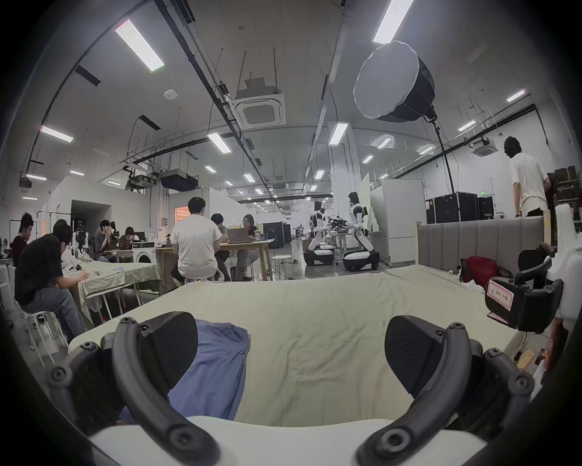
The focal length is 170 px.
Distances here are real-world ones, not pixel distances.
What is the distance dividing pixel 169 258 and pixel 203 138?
145.04 inches

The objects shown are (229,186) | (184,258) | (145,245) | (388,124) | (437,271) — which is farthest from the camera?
(229,186)

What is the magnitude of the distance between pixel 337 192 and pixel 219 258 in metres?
4.88

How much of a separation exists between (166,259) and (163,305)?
1.71 metres

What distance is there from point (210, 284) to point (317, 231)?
3121 millimetres

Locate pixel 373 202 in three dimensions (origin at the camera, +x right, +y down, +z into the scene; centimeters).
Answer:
(194.3, -72.9, 376.6)

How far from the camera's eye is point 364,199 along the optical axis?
153.55 inches

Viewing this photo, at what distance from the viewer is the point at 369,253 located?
303.3 cm

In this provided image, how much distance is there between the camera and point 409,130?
5.48 meters

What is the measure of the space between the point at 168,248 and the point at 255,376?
232.9 cm

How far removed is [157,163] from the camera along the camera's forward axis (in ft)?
18.25

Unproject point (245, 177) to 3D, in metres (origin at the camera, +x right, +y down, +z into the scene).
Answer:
(-2.082, -2.534, 7.438)

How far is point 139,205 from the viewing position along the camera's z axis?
536.6 cm

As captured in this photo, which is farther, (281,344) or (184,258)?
(184,258)

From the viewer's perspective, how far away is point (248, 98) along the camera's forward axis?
7.882ft

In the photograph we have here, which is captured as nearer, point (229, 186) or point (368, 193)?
point (368, 193)

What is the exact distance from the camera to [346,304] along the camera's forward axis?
0.76 meters

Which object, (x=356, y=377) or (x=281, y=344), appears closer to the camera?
(x=356, y=377)

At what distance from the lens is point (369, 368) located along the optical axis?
0.33m

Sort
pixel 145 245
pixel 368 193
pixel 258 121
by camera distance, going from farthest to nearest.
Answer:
pixel 368 193 > pixel 258 121 > pixel 145 245

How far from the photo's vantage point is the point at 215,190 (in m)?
7.11

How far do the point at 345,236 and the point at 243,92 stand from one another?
12.353 feet

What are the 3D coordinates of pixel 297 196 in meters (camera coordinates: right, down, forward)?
(0.283, -1.785, 8.244)
